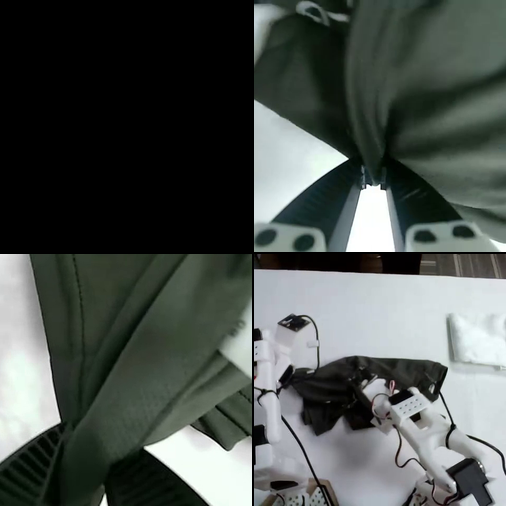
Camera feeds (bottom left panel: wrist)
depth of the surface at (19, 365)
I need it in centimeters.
17.8 cm
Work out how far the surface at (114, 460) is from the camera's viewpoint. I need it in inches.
4.4 in
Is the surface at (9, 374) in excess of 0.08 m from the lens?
yep
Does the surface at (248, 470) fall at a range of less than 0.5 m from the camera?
yep
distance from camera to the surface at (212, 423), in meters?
0.174 m
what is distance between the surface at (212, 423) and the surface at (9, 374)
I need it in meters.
0.096 m
